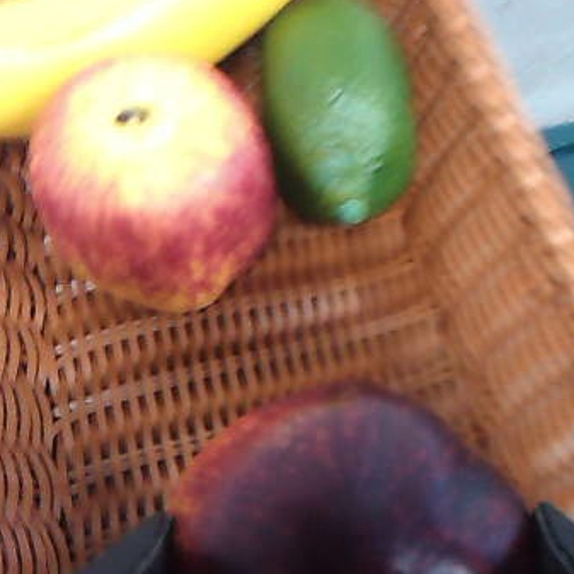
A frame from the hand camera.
Taking the banana as the fixed target, in which direction, right or left, must the red-and-yellow fruit @ x=154, y=177 travel within the frame?
left

Measured against the red-and-yellow fruit @ x=154, y=177, does the dark green fruit @ x=339, y=106 sit left or right in the frame?
right

Judging by the image, which way, down or up, should the red-and-yellow fruit @ x=154, y=177 go to reach the banana?
up

quick one: in the image, would the banana go down or up to get to the dark green fruit @ x=339, y=106?
down

Is the red-and-yellow fruit @ x=154, y=177 narrow enough for gripper fingers that max out at 0.2 m?
yes

